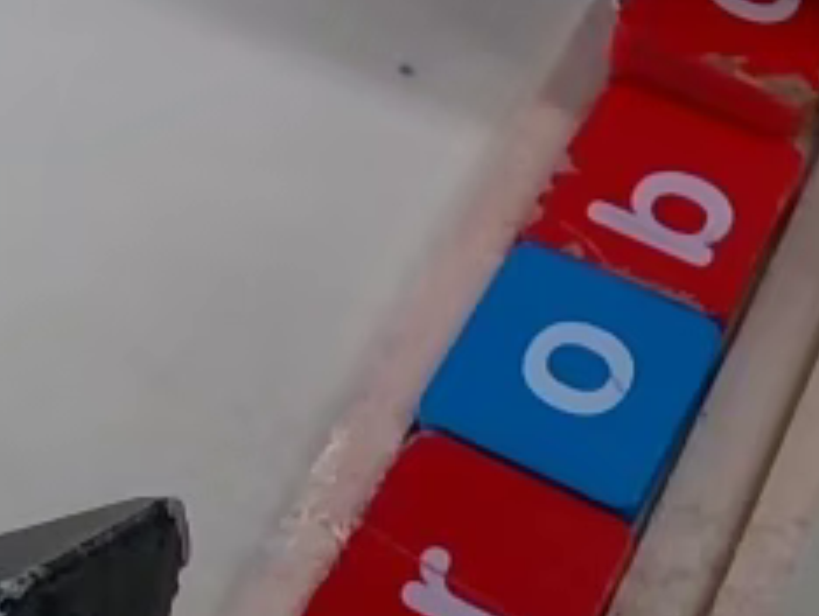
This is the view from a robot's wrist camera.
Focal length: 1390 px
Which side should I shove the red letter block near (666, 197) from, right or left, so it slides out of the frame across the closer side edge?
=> left
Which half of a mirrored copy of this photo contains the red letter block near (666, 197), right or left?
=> left
